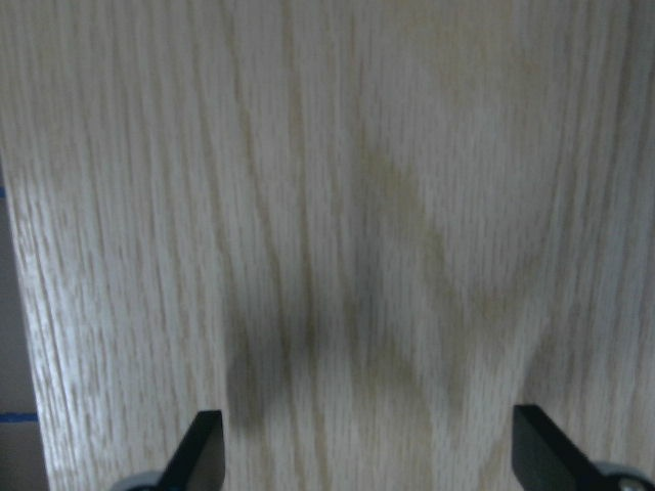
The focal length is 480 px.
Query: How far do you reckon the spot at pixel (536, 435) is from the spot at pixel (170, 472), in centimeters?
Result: Approx. 9.5 centimeters.
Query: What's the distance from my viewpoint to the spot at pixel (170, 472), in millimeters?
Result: Approx. 112 millimeters.
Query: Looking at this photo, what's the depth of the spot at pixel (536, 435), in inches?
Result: Approx. 5.1 inches.
